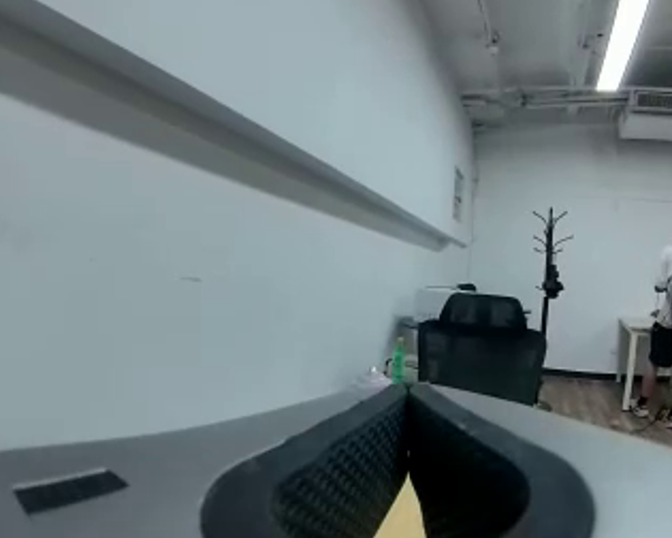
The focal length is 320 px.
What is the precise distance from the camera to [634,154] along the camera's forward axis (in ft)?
8.69

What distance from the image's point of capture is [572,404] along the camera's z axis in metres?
2.39

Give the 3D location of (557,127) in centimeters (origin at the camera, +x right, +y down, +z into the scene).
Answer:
(273.0, -175.9, 316.5)

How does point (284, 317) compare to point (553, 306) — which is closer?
point (284, 317)

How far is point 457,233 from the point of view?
10.607 feet

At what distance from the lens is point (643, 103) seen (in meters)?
2.06

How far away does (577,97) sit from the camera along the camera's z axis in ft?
8.39

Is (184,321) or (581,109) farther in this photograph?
(581,109)

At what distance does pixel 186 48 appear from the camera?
0.72 meters

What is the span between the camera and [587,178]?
118.16 inches

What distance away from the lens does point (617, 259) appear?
2829 mm

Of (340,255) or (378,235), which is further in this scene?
(378,235)

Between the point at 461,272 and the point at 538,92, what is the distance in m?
2.32

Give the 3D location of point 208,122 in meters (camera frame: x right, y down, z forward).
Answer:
(-0.429, -0.458, 0.981)

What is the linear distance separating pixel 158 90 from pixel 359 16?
109.2 cm

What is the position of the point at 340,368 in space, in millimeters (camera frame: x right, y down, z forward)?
(15, 558, 1821)

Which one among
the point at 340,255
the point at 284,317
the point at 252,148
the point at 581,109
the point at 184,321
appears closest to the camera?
the point at 184,321

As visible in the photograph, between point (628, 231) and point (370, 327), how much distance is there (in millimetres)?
3261

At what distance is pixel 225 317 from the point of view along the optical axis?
3.768 ft

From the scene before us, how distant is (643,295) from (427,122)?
10.392ft

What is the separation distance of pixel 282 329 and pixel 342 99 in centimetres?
103.3

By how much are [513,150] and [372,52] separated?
2934mm

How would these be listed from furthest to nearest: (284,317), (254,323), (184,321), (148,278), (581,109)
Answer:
(581,109), (284,317), (254,323), (184,321), (148,278)
